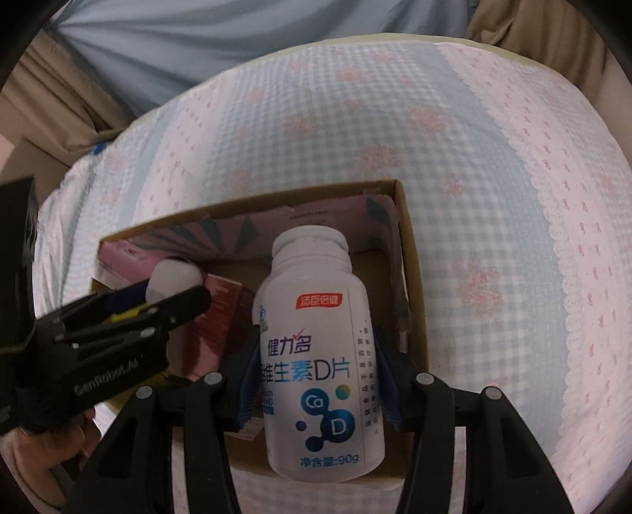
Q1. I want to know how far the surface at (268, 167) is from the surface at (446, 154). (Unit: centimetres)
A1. roughly 20 cm

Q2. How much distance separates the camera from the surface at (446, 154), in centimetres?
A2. Around 22 cm.

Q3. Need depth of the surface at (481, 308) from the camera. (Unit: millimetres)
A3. It's 173 mm away.

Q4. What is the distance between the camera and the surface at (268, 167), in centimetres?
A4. Somewhere near 27 cm.

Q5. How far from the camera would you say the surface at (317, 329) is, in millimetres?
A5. Roughly 86 mm.

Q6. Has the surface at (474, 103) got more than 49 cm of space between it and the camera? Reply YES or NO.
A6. NO

